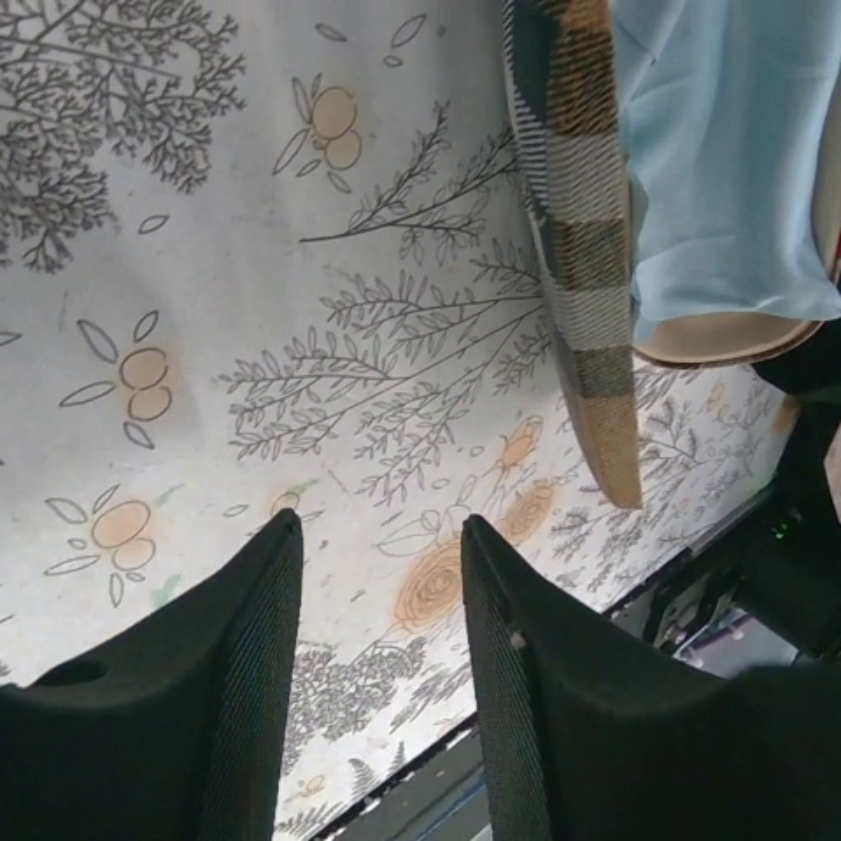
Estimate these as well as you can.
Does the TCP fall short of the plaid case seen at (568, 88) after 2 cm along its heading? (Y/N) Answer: Y
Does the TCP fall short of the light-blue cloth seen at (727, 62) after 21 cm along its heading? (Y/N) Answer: N
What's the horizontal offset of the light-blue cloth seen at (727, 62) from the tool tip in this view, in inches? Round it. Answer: 3 right
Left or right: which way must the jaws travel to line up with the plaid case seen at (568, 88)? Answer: right
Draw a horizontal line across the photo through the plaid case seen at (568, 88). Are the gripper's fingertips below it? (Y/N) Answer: Y
